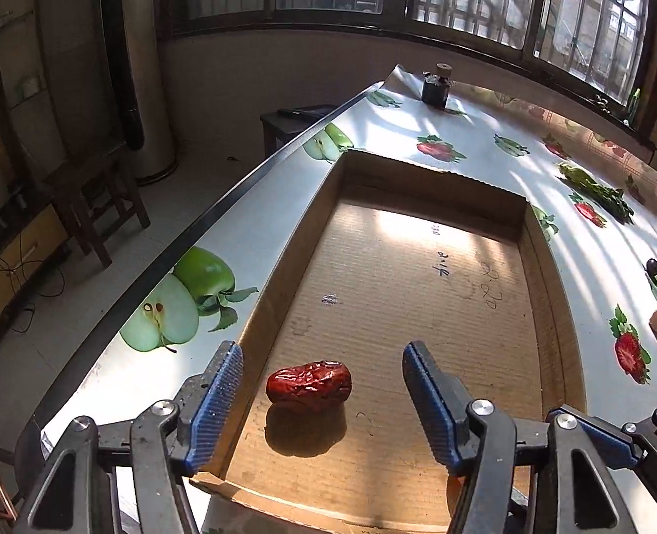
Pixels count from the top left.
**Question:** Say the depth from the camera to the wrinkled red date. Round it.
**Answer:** 14 cm.

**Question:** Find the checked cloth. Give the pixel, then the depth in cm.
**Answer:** I can't find the checked cloth in this picture.

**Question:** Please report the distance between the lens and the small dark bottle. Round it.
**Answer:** 53 cm.

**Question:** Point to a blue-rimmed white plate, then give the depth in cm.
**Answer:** I don't see the blue-rimmed white plate anywhere in the frame.

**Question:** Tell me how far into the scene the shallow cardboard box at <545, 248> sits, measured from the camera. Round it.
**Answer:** 22 cm.

